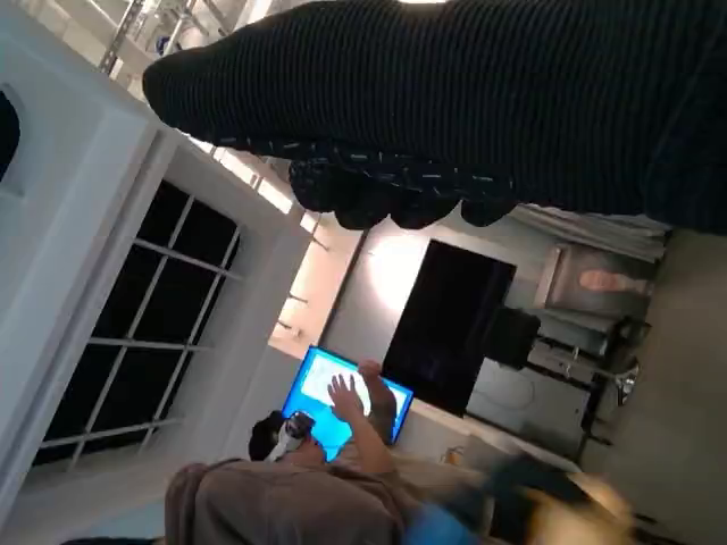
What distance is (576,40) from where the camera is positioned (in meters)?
0.059

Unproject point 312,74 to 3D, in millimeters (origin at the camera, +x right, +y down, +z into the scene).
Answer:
(-8, -31, 73)

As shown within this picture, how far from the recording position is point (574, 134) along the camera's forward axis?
6.2cm

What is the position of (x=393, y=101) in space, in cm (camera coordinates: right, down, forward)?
(0.5, -2.6, 6.9)

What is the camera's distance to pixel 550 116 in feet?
0.204

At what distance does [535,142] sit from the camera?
64mm

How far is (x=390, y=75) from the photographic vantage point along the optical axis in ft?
0.224

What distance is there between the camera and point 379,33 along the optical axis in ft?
0.225

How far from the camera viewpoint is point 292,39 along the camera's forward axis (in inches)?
2.92

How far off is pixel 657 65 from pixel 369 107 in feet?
0.124

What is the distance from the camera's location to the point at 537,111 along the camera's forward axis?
0.063 metres

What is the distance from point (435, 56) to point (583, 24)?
0.019 metres

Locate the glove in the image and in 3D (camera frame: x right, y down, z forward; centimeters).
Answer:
(477,103), at (1.6, -2.4, 6.5)

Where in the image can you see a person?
(329, 477)

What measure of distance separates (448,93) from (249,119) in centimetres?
3.6
